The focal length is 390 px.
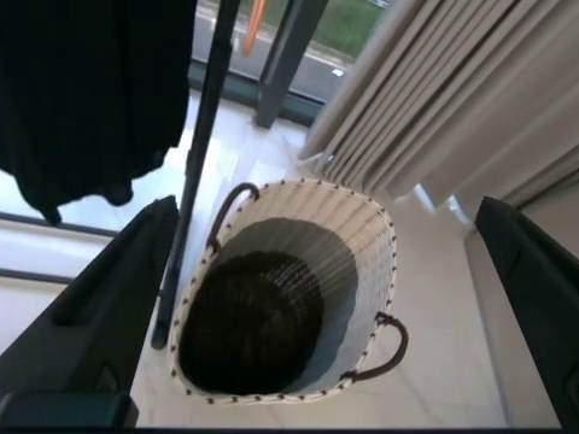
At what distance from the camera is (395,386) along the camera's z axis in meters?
1.215

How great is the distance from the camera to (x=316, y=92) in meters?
1.582

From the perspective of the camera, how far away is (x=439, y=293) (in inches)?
59.05

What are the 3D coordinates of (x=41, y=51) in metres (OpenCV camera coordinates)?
(-0.334, -0.224, 0.523)

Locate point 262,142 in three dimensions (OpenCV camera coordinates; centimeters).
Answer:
(-10.1, -28.4, 148.1)

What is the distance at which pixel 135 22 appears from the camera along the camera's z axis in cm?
55.6

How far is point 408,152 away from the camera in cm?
140.1

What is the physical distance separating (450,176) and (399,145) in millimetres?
282

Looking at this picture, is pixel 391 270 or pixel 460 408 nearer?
pixel 391 270

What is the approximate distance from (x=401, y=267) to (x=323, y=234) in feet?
1.956

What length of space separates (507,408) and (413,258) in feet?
1.985

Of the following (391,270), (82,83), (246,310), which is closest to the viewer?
(82,83)

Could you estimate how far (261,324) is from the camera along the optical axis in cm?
113.0

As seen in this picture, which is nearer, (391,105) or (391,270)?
(391,270)

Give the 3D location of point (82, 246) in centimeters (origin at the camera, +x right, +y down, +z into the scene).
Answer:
(-55.0, 7.8, 104.0)

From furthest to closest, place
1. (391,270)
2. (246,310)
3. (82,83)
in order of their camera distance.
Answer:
1. (246,310)
2. (391,270)
3. (82,83)

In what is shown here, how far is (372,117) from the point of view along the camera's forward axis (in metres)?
1.323

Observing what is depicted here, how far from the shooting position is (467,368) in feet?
4.436

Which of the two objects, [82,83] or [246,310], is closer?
[82,83]

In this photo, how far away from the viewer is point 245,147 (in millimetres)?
1417

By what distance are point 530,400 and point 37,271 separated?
5.042 ft

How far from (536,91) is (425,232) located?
0.661 m

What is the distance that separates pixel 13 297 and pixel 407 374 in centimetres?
113.8
